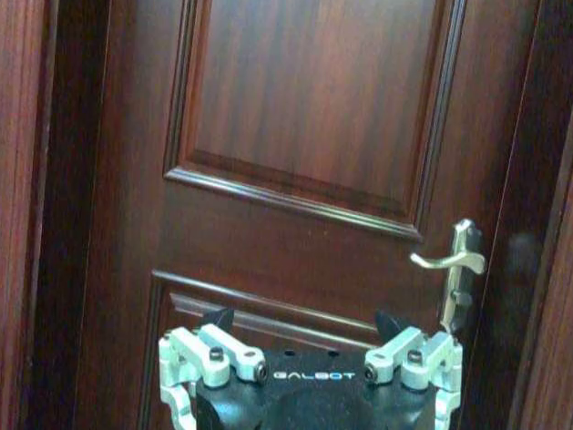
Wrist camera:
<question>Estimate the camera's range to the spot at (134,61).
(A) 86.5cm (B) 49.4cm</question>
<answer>B</answer>
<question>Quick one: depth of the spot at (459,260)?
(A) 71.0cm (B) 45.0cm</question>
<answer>B</answer>
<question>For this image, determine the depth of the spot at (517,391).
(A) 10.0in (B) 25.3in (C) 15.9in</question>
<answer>C</answer>
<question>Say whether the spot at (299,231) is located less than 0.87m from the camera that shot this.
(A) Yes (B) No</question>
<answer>A</answer>
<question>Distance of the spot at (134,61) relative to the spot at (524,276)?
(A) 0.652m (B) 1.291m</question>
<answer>A</answer>
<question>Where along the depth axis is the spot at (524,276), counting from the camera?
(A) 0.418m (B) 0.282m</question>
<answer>A</answer>
